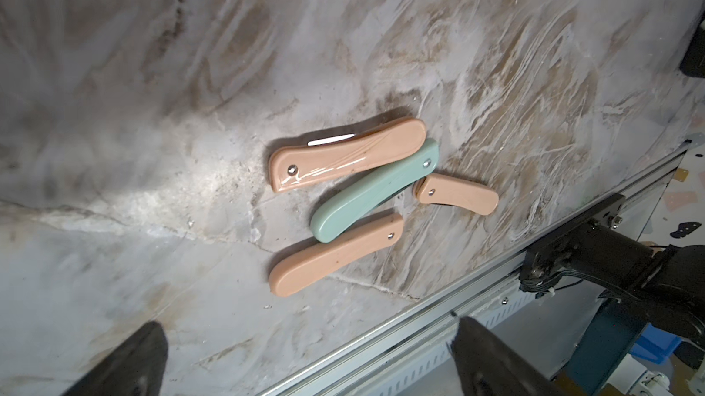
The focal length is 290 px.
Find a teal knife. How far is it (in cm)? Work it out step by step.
Pixel: (360, 198)
Edges: (312, 232), (438, 146)
Apparent span = sqrt((438 - 312)^2 + (232 - 146)^2) = 153 px
Real span ≈ 9.6 cm
Distance from the camera = focal length * real span / apparent span = 290 * 9.6 / 153 = 18.2 cm
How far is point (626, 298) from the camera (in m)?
0.334
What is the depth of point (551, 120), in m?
0.257
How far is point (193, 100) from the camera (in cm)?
12.4
